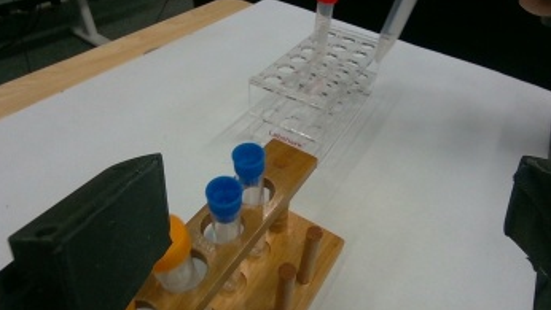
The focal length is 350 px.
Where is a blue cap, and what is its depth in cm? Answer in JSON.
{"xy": [223, 189], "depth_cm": 15.7}
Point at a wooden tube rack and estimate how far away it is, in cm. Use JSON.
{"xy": [255, 290], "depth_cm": 23.1}
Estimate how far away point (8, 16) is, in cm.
173.9
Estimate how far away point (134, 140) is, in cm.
34.4
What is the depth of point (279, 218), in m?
0.252
